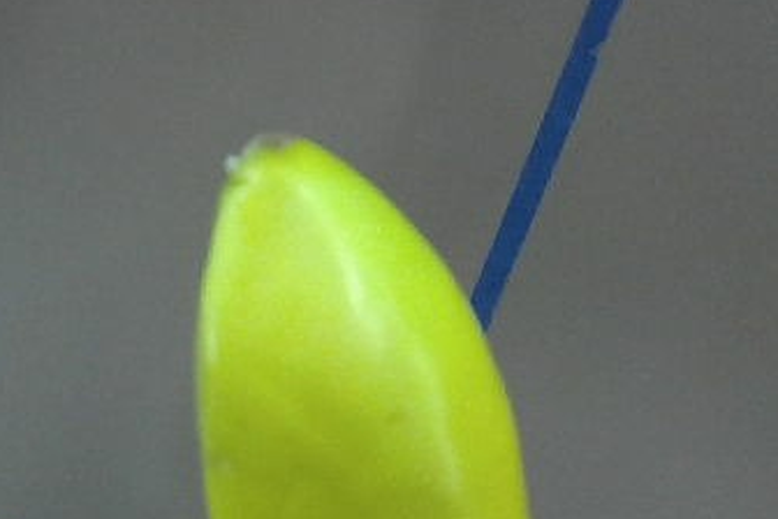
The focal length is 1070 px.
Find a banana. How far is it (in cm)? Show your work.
Location: (364, 490)
Edge pixels: (204, 459), (513, 417)
Span in pixels = √((513 − 204)² + (459 − 417)²) = 312 px
Real span ≈ 4.0 cm
Distance from the camera = focal length × real span / span in pixels = 1070 × 4.0 / 312 = 13.7 cm
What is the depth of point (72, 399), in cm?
45.5
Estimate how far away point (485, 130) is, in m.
0.378
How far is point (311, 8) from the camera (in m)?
0.401
